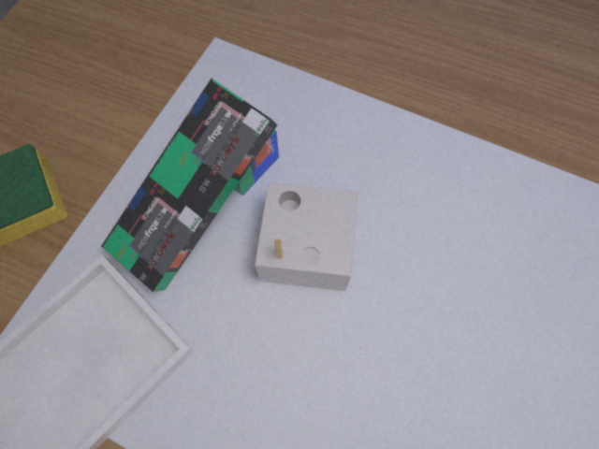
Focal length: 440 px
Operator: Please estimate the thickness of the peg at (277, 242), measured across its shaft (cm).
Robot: 0.5 cm
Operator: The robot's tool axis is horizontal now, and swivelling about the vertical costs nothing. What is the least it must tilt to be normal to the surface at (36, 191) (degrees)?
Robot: 90 deg
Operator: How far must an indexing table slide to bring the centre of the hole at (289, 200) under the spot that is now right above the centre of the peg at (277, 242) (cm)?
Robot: 4.9 cm
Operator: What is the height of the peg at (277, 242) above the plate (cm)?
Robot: 3.2 cm
